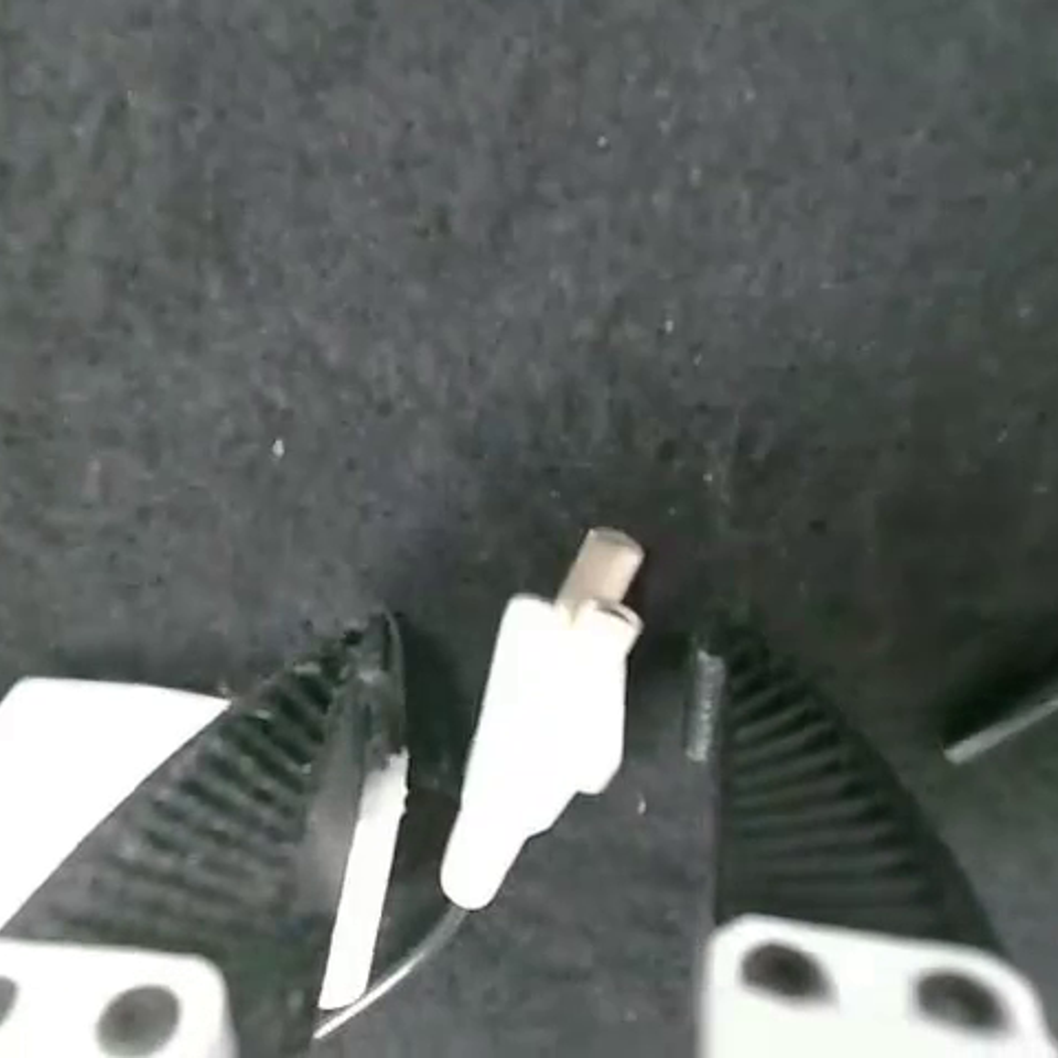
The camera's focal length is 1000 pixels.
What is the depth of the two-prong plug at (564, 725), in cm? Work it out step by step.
True span ≈ 1.6 cm
Endpoints: (482, 706), (623, 740)
Span in pixels = √((623 - 482)² + (740 - 706)²) = 145 px
Distance = focal length · true span / span in pixels = 1000 · 1.6 / 145 = 11.0 cm
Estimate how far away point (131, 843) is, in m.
0.091
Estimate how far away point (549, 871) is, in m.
0.133
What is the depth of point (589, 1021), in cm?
14.4
